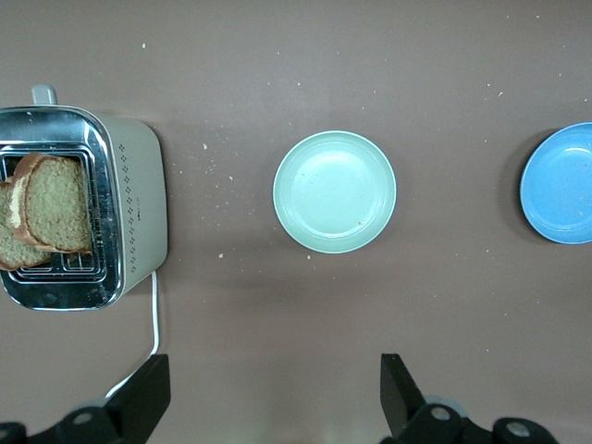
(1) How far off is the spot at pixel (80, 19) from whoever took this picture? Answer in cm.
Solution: 54.5 cm.
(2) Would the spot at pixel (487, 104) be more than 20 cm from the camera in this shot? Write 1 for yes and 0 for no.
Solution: 1
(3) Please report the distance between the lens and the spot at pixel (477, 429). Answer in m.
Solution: 0.105 m.
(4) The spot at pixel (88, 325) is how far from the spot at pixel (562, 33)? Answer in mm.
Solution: 931 mm.
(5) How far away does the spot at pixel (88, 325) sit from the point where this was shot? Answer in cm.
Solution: 64.3 cm.
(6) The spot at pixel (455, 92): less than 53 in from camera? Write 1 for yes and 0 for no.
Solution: 1
